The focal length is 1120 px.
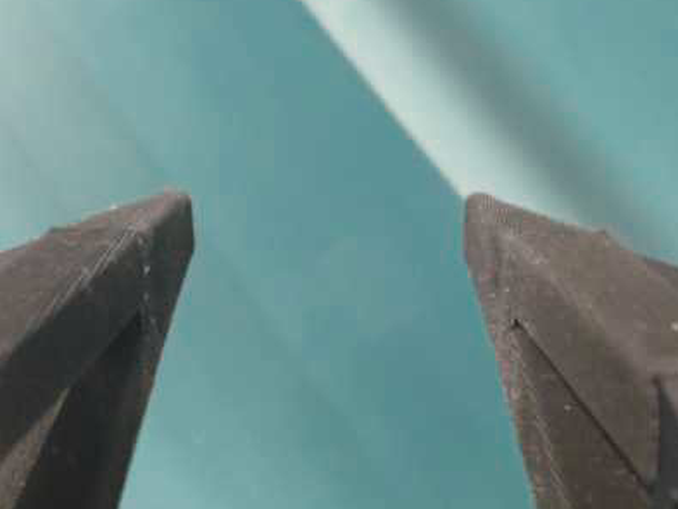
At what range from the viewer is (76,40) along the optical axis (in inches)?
20.90

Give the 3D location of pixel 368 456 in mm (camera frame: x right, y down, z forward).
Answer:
(14, 95, 534)

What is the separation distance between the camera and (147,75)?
0.531 meters

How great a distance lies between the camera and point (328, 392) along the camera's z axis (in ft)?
1.752

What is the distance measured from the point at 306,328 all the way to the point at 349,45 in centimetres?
13.5

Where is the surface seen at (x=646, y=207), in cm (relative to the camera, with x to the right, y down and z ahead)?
(14.1, -2.1, 51.4)

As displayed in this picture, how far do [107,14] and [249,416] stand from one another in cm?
20.2

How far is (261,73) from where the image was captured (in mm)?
528

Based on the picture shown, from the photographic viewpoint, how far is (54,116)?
53.2cm

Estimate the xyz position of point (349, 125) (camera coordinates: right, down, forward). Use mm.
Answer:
(5, -61, 527)

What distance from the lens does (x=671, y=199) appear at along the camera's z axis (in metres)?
0.513

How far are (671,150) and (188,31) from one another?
0.231 meters

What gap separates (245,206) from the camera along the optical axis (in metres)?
0.533

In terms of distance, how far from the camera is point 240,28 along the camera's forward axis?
527 millimetres

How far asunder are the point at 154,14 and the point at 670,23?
0.782 feet

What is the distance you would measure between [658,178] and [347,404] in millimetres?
179

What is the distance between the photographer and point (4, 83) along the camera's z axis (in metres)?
0.531

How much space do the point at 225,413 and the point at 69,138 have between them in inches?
5.88
